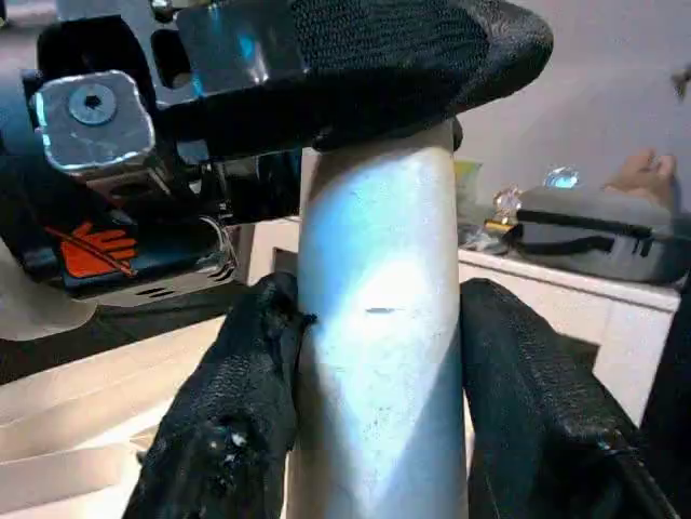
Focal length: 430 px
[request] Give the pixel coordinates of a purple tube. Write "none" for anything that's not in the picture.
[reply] none
[request] Point to the tube, then give the depth in cm. Write "none" for anything that's not in the picture.
[reply] (377, 357), 8.8 cm
